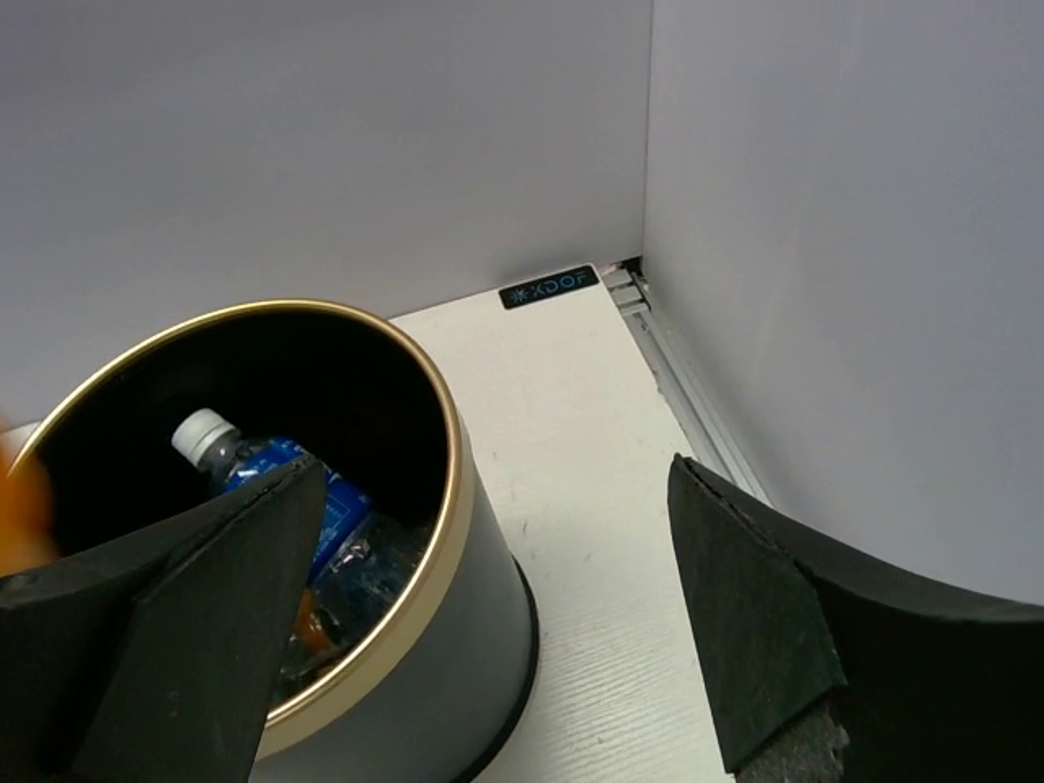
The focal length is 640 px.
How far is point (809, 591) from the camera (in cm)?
7.8
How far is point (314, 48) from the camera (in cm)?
48.5
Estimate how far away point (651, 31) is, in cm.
54.5
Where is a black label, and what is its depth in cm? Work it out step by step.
Location: (548, 286)
Opposite edges: (502, 299), (596, 273)
Apparent size = sqrt((596 - 502)^2 + (299 - 273)^2) = 98 px
Physical size: about 11.0 cm
Depth = focal length * physical size / apparent size = 640 * 11.0 / 98 = 71.8 cm
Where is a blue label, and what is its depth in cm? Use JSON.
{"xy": [349, 506], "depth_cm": 36.3}
